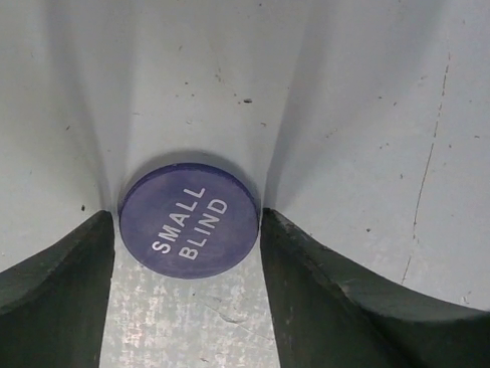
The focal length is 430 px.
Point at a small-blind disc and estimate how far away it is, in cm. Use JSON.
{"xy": [189, 220], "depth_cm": 14.6}
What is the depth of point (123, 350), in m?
0.187
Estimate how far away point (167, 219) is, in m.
0.146
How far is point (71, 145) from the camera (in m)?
0.136
